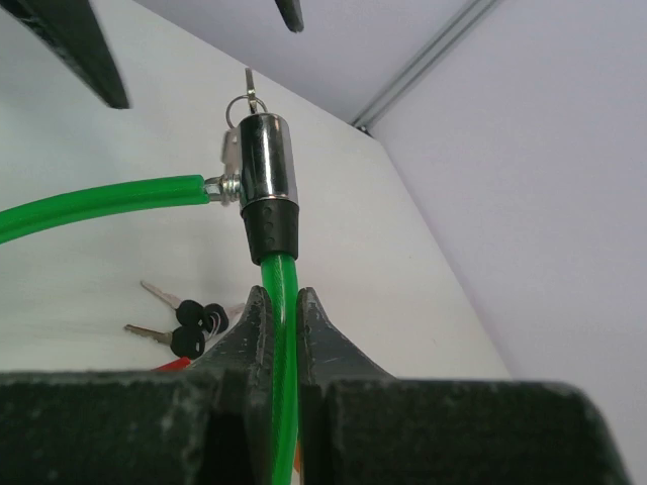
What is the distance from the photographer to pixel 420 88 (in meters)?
0.857

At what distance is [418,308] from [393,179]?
12.37 inches

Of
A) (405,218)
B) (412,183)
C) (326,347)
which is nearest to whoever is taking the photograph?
(326,347)

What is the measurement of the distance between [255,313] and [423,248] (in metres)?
0.615

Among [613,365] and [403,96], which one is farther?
[403,96]

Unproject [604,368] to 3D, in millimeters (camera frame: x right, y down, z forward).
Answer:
(356, 161, 581)

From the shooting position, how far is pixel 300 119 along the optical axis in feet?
2.217

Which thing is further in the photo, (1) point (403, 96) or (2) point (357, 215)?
(1) point (403, 96)

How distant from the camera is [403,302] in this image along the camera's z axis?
54.7 cm

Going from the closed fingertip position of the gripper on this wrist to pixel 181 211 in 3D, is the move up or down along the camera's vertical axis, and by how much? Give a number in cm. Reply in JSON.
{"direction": "up", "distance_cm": 4.4}

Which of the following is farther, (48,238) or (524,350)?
(524,350)

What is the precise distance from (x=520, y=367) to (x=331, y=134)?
0.455 meters

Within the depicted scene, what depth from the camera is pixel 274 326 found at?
0.440 ft

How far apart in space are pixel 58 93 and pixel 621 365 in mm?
690

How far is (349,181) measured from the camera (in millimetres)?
659

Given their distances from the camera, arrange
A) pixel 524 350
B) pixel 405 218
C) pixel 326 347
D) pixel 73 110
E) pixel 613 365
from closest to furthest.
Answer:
pixel 326 347 < pixel 73 110 < pixel 613 365 < pixel 524 350 < pixel 405 218

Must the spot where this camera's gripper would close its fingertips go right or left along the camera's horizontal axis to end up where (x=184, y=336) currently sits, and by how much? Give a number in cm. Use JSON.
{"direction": "left", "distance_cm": 7.9}

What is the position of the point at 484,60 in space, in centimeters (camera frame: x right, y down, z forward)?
(27.7, -31.6, 77.4)

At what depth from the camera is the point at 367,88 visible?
0.872 m

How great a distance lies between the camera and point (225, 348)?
0.090 m

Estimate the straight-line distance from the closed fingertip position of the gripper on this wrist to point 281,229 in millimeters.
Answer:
22

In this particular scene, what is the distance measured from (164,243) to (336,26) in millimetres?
569

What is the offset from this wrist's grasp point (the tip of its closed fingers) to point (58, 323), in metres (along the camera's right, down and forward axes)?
(-0.136, 0.028, 0.084)

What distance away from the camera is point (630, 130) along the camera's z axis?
0.608 meters

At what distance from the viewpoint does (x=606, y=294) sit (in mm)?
594

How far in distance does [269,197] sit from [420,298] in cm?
46.7

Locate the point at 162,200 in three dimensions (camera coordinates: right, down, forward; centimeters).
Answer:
(-6.3, -1.6, 16.4)
